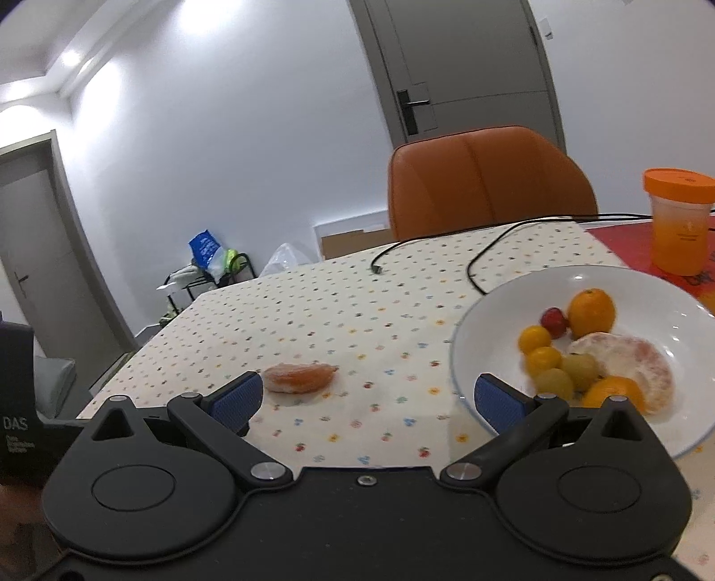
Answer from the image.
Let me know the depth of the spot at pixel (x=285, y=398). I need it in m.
about 0.279 meters
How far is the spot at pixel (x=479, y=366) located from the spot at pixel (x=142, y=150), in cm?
about 247.2 centimeters
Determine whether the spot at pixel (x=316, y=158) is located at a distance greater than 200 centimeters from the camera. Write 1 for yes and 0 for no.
0
